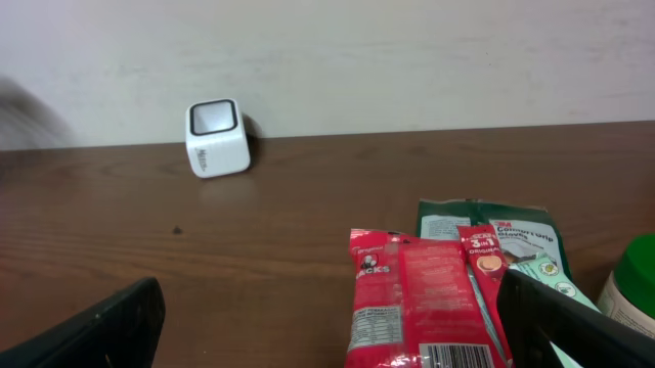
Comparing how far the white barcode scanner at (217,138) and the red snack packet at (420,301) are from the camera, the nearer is the red snack packet.
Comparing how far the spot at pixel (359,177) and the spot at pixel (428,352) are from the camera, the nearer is the spot at pixel (428,352).
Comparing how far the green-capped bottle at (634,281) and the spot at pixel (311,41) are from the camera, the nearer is the green-capped bottle at (634,281).
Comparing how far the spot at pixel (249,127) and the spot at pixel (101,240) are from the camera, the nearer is the spot at pixel (101,240).
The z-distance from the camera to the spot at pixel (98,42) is 22.0in.
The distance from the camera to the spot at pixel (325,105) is 23.0in.
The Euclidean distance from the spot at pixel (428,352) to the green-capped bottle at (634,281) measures 5.3in.
